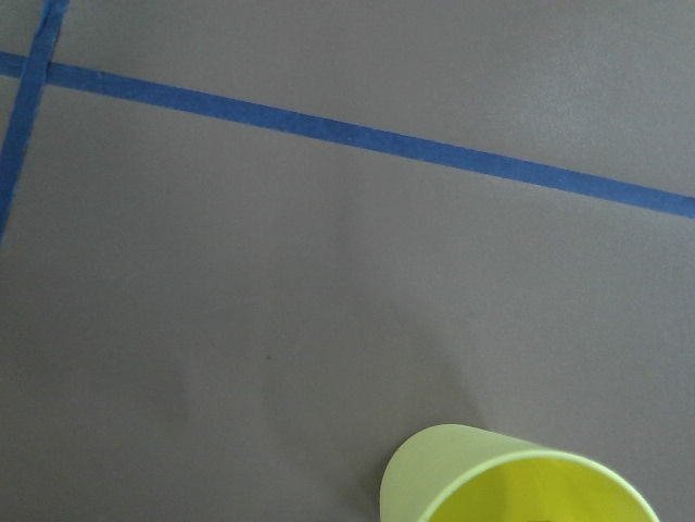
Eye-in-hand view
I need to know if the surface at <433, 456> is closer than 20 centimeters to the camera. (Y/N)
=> Y
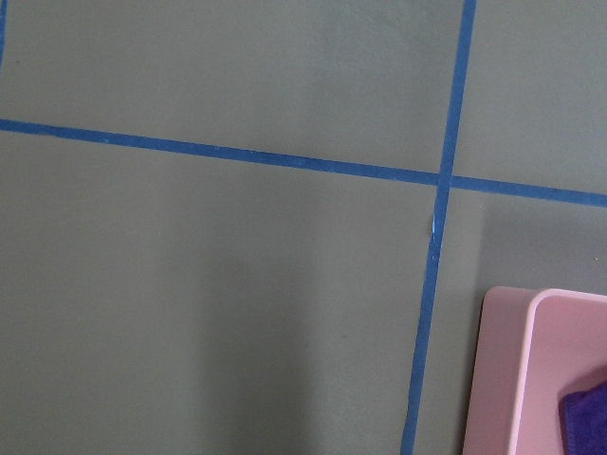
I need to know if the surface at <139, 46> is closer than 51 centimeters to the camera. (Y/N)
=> Y
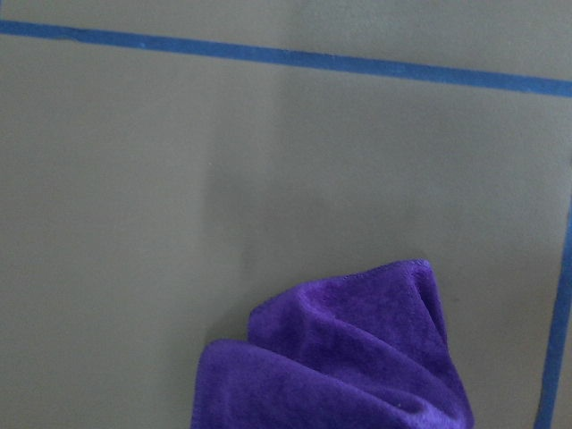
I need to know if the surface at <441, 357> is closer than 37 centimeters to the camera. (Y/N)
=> Y
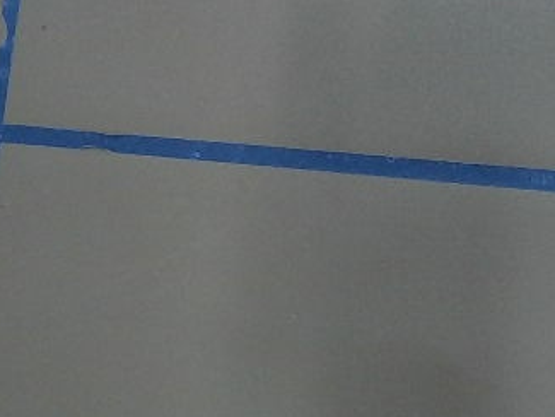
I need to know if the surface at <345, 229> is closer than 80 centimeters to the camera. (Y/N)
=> Y
